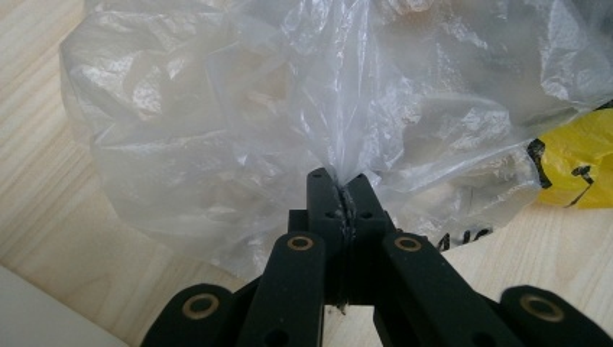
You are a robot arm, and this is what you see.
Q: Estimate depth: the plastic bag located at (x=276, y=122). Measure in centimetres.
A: 11.0 centimetres
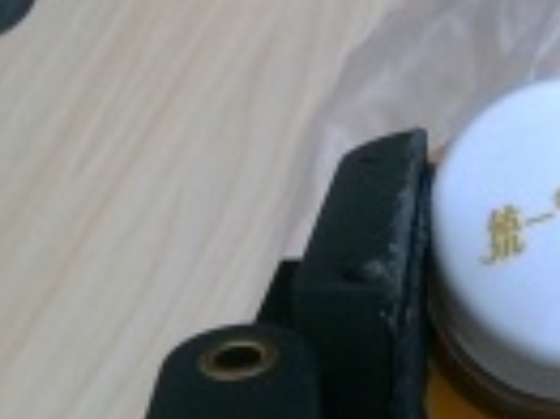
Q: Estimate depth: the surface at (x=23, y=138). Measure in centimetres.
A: 44.4 centimetres
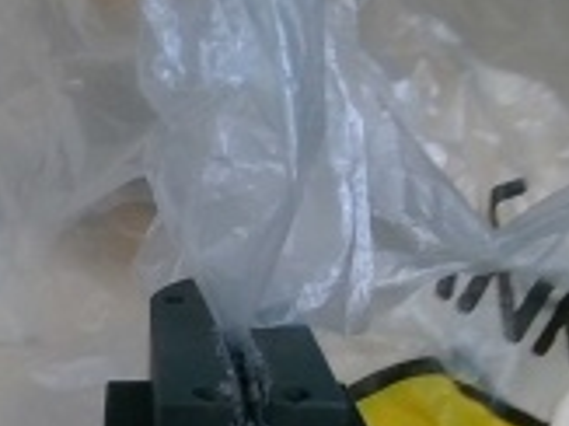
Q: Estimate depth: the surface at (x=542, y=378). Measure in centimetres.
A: 25.5 centimetres
